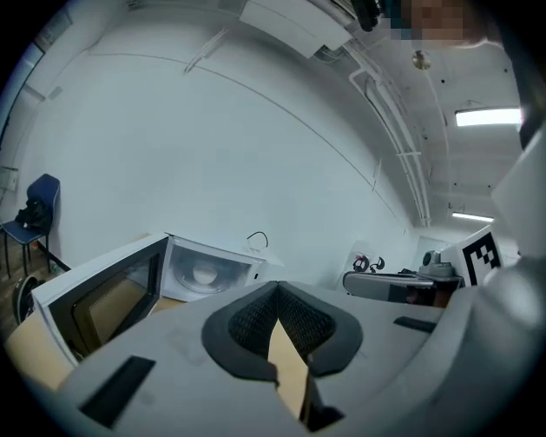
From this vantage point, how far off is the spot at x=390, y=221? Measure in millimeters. approx. 2070 mm
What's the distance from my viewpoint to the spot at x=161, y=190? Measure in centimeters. approx. 70 cm
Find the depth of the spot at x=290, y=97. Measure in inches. approx. 39 in
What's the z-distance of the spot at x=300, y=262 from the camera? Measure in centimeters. approx. 125 cm
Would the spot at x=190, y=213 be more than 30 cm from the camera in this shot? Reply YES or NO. YES
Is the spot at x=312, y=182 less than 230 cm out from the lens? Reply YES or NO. YES
